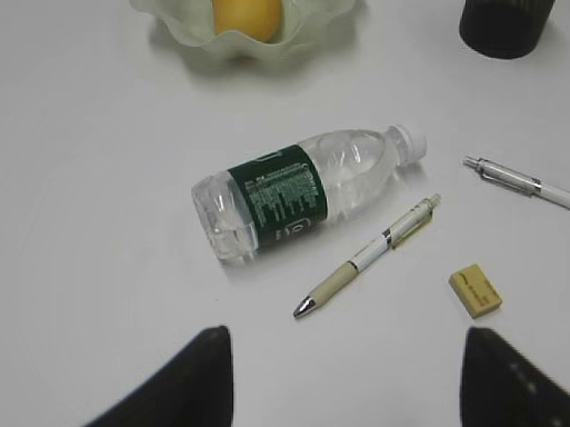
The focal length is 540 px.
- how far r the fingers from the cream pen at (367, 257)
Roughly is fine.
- 11 in
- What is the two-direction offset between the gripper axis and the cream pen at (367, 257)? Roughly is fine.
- right: 1 in, then down: 4 in
